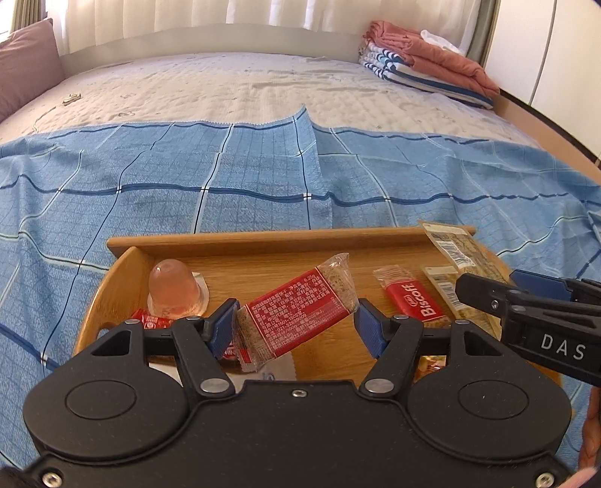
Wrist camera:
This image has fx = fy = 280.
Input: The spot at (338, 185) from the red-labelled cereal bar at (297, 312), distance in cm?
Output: 20.3
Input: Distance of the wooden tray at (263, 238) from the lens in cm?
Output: 22.5
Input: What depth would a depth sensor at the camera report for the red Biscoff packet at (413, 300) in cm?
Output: 20.0
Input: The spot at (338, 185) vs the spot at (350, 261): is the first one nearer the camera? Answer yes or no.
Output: no
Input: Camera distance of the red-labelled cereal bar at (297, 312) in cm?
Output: 14.2
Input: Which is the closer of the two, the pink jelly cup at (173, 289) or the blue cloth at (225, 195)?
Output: pink jelly cup
